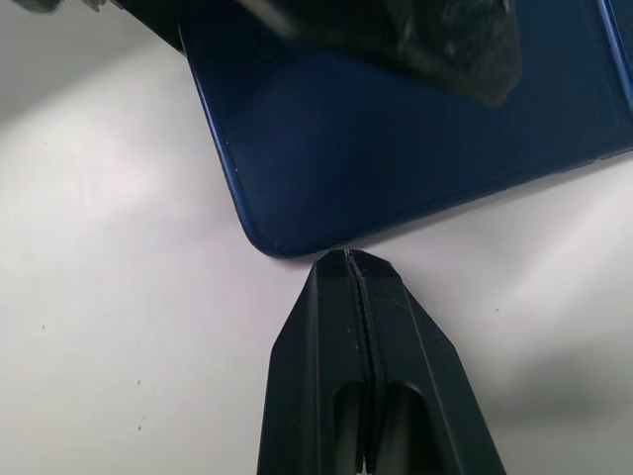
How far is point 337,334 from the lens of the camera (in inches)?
2.51

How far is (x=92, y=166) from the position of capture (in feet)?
0.383

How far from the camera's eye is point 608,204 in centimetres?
9.7

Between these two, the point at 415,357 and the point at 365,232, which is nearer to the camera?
the point at 415,357

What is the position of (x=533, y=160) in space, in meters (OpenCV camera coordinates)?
(0.057, -0.019, 0.099)

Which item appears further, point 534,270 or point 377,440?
point 534,270

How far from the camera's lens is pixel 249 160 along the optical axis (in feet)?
0.336

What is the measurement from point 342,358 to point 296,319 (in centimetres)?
1.4

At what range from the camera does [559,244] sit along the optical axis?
0.098m

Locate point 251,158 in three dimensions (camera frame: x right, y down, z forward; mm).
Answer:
(-16, -20, 102)

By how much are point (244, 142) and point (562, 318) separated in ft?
0.301

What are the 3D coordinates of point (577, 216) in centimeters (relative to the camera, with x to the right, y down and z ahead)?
(6.7, -0.5, 9.8)

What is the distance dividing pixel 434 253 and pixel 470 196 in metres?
0.017

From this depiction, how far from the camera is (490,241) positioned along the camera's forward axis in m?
0.099

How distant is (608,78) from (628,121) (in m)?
0.012

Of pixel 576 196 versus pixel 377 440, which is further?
pixel 576 196

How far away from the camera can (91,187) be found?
11.6 cm

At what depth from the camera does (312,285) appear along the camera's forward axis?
0.253 feet

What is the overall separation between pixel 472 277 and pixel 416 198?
24 millimetres

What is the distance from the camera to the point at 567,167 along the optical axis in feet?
0.323
